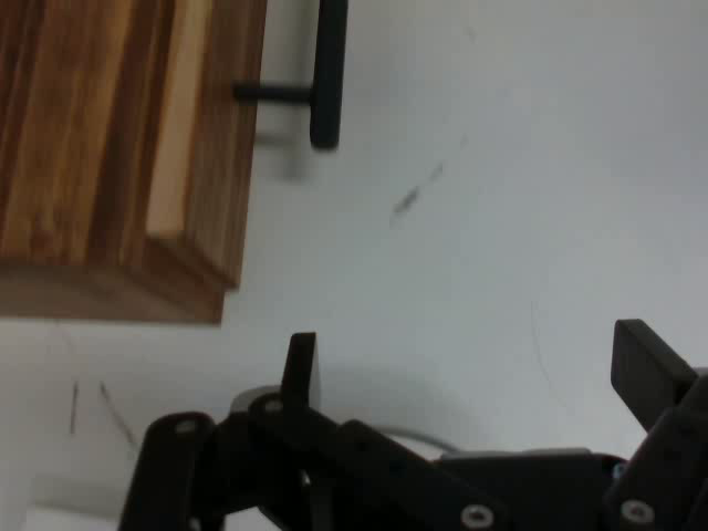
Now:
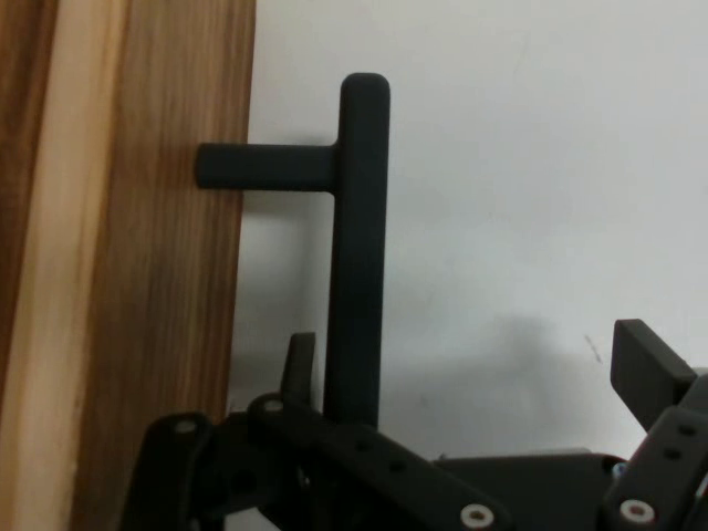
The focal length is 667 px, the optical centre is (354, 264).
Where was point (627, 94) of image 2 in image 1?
out of view
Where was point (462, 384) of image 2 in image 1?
[398, 55]
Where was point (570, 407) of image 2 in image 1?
[455, 65]
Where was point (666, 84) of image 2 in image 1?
out of view
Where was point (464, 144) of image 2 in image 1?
out of view
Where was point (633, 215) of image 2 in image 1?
out of view
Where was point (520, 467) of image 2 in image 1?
on the gripper
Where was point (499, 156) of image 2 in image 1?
out of view
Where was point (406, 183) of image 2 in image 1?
out of view
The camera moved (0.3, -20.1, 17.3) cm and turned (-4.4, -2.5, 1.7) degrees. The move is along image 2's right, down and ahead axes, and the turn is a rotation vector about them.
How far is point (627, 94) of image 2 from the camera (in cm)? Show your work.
In image 1: out of view, so can't triangulate
Estimated depth ≈ 24.3 cm
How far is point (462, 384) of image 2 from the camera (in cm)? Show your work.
In image 1: (398, 55)
Lens distortion: small
Corrected for the turn = (398, 55) rotated by (4.4, 2.5, -1.7) degrees = (422, -5)
Shift in y = -5 − 384 = -389 px
Pixels from centre = -5 − 264 = -269 px
Depth = (focal length × move down − pixels from centre × move ahead) / shift = (667 × (-20.1) − (-269) × 17.3) / (-389) = (-13406.7 − (-4653.7)) / (-389) = -8753 / (-389) = 22.5 cm
